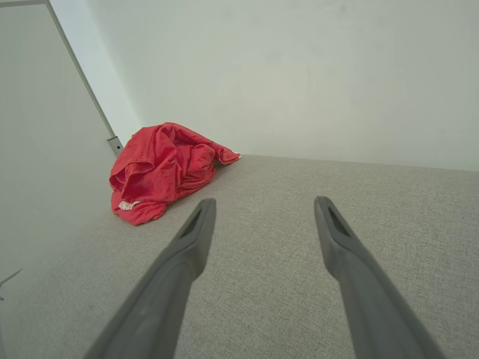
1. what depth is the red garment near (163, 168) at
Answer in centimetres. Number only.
37.3
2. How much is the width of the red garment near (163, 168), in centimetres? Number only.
12.3
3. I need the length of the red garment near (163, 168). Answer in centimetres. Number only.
20.2
